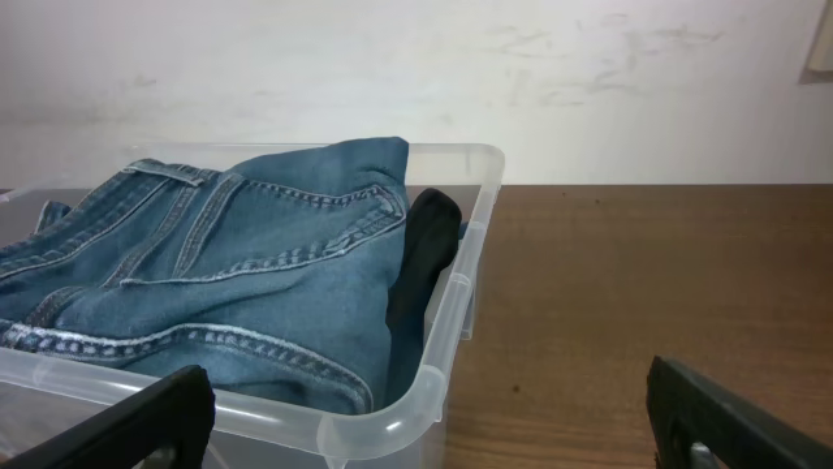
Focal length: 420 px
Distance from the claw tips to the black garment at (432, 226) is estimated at 7 in.
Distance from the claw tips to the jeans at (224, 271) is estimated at 7 in.
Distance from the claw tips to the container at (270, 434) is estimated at 3 in.
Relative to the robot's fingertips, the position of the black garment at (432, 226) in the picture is higher.
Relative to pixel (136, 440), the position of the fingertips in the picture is higher.
